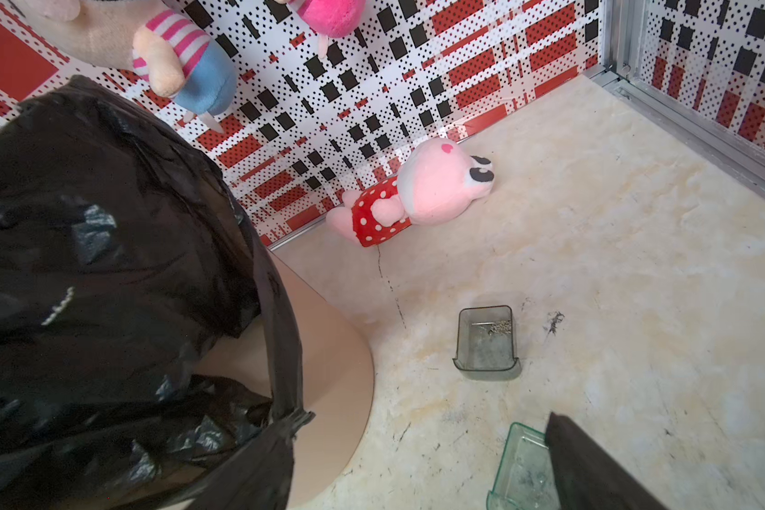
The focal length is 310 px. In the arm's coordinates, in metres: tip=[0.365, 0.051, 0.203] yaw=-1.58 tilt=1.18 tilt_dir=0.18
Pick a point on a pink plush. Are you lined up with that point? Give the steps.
Pink plush: pixel (445, 177)
Where the gripper would land, going straight down: (521, 498)
Error right in the image ≈ -0.015 m
Error up in the image ≈ 0.268 m
Image right, in the arm's axes = (cos(yaw), sin(yaw)) = (cos(-1.58), sin(-1.58)) = (-0.009, -1.000)
Image up, in the arm's axes = (-sin(yaw), cos(yaw)) = (1.000, -0.009)
Move = error right × image right + error up × image up = -0.015 × (-0.009, -1.000) + 0.268 × (1.000, -0.009) = (0.268, 0.013) m
Goal = tip + move = (0.365, 0.051) + (0.268, 0.013) = (0.633, 0.064) m
Length of the move = √(0.268² + 0.013²) = 0.268 m
Lined up (within 0.02 m)? 0.268 ≥ 0.02, so no
